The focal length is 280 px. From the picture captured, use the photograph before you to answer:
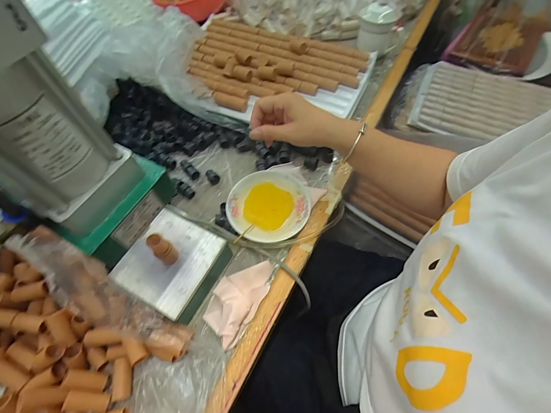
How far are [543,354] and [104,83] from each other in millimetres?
705

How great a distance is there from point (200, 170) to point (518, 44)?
4.191 feet

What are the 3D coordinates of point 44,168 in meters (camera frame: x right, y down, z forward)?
(-0.147, -0.024, 0.172)

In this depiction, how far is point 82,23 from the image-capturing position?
0.492m

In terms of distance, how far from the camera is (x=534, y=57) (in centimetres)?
99.7

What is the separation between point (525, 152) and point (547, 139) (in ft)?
0.051

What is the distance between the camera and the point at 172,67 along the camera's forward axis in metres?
0.494

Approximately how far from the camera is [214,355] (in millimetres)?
357

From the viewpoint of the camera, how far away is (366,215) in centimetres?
76.0

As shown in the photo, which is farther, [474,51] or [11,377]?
[474,51]

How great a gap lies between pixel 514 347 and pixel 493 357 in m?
0.013

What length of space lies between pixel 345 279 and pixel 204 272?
0.247 metres

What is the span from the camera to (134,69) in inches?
20.34

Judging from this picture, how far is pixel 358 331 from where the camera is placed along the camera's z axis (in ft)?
1.268

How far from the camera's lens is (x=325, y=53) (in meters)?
0.629

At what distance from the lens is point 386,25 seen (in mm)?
624

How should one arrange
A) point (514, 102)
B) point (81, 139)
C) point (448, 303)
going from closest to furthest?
point (81, 139) < point (448, 303) < point (514, 102)

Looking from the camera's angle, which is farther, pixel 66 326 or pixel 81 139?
pixel 66 326

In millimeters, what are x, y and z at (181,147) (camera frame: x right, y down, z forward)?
(-185, -115, 541)

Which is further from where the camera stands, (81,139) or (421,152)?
(421,152)

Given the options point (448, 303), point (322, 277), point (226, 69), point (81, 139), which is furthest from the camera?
point (226, 69)

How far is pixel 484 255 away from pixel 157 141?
1.762 feet

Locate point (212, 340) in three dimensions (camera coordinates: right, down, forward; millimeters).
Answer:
(-84, 177, 363)
